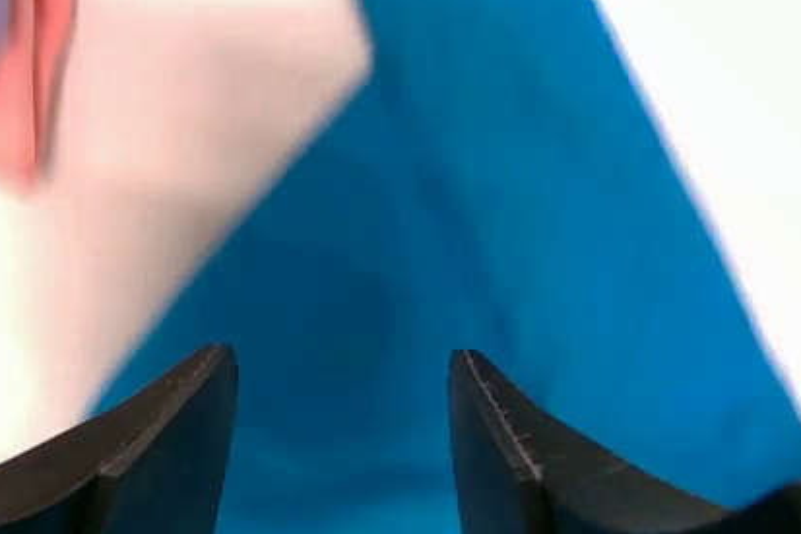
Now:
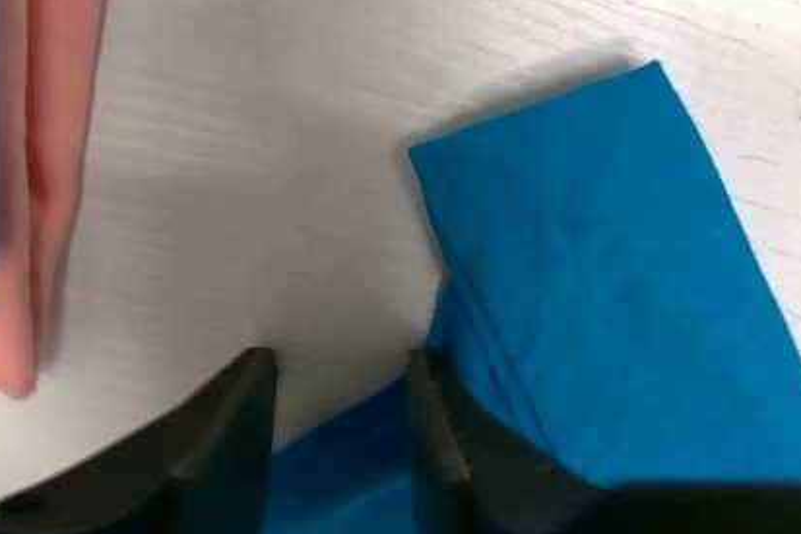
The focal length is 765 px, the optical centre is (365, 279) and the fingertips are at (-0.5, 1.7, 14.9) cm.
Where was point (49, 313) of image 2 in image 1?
[47, 128]
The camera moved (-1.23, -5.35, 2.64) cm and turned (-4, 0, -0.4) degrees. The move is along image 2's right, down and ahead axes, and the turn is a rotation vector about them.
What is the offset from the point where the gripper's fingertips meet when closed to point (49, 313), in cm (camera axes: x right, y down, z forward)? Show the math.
In image 1: (47, 128)
Lens distortion: small
Corrected for the turn = (47, 128) rotated by (4, 0, 0.4) degrees = (43, 69)
Shift in y = 69 - 313 = -244 px
Pixels from centre = 69 - 279 = -210 px
Depth = (focal length · move down - pixels from centre · move ahead) / shift = (765 · (-5.35) - (-210) · 2.64) / (-244) = (-4092.75 - (-554.4)) / (-244) = -3538.35 / (-244) = 14.5 cm
Right of the camera = (x - centre x) · depth / focal length = (49 - 365) · 14.5 / 765 = -6.0 cm
Down from the camera = (y - centre y) · depth / focal length = (313 - 279) · 14.5 / 765 = 0.6 cm
From the fingertips = (right, down, depth) - fingertips = (-6.0, 0.6, 14.5) - (-0.5, 1.7, 14.9) = (-5.5, -1.1, -0.4) cm
Between the fingers? no
